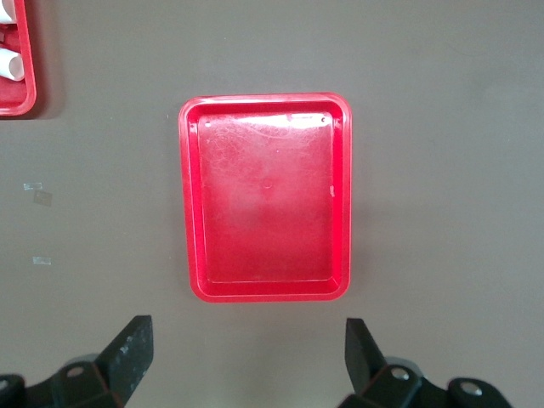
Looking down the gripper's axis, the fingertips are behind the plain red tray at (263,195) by 0.394 m.
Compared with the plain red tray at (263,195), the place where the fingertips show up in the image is lower.
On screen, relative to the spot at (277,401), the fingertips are higher.
